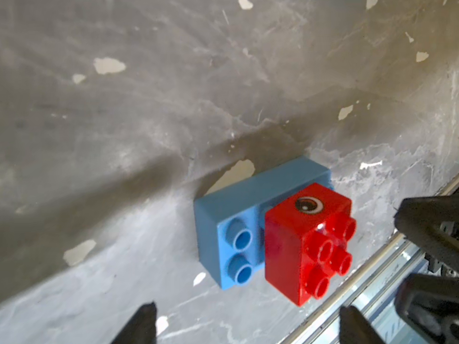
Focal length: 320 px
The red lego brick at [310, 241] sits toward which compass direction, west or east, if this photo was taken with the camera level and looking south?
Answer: west
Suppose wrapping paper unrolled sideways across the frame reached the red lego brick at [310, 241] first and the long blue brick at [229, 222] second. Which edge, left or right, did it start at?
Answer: right
